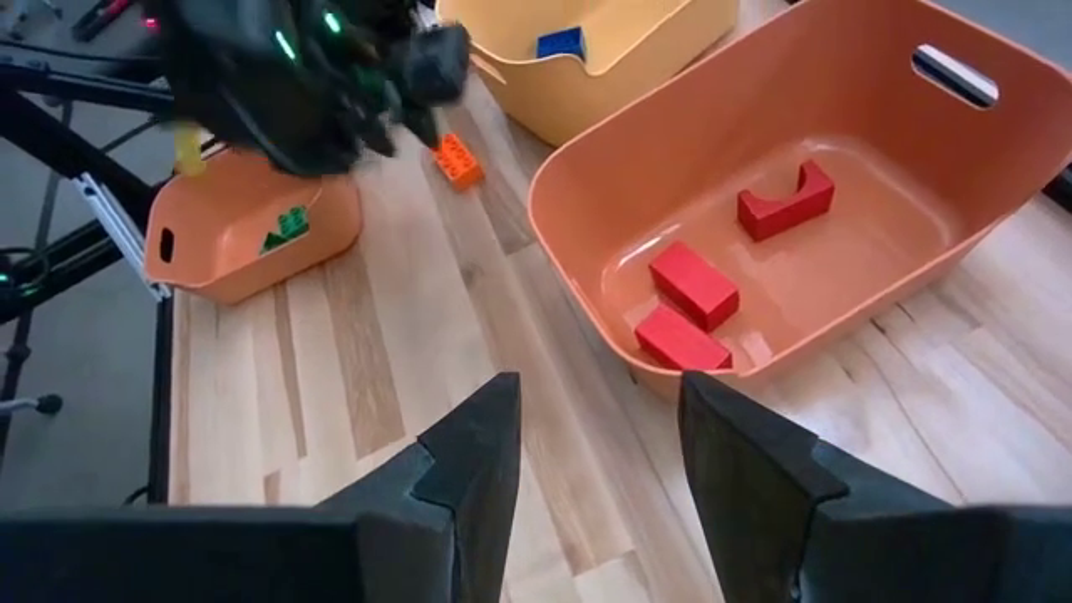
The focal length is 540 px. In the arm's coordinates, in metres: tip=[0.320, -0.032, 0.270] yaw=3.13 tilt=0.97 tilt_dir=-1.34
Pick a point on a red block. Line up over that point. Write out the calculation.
Red block: pixel (767, 216)
Spot straight below the gripper: (702, 567)
Offset right in the picture ≈ 0.083 m
Offset up in the picture ≈ 0.224 m
Picture right, in the arm's axes = (cos(yaw), sin(yaw)) = (cos(3.13), sin(3.13)) = (-1.000, 0.012)
Picture up, in the arm's axes = (-sin(yaw), cos(yaw)) = (-0.012, -1.000)
Move = offset right * picture right + offset up * picture up = 0.083 * (-1.000, 0.012) + 0.224 * (-0.012, -1.000) = (-0.086, -0.223) m
New position = tip + move = (0.320, -0.032) + (-0.086, -0.223) = (0.234, -0.255) m
Length of the move = sqrt((-0.086)^2 + (-0.223)^2) = 0.239 m
Lined up to begin with (within 0.02 m)? 0.239 >= 0.02, so no
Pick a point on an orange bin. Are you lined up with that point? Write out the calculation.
Orange bin: pixel (813, 91)
Spot straight below the gripper: (702, 567)
Offset right in the picture ≈ 0.133 m
Offset up in the picture ≈ 0.312 m
Picture right, in the arm's axes = (cos(yaw), sin(yaw)) = (cos(3.13), sin(3.13)) = (-1.000, 0.012)
Picture up, in the arm's axes = (-sin(yaw), cos(yaw)) = (-0.012, -1.000)
Move = offset right * picture right + offset up * picture up = 0.133 * (-1.000, 0.012) + 0.312 * (-0.012, -1.000) = (-0.137, -0.310) m
New position = tip + move = (0.320, -0.032) + (-0.137, -0.310) = (0.183, -0.342) m
Length of the move = sqrt((-0.137)^2 + (-0.310)^2) = 0.339 m
Lined up (within 0.02 m)? 0.339 >= 0.02, so no
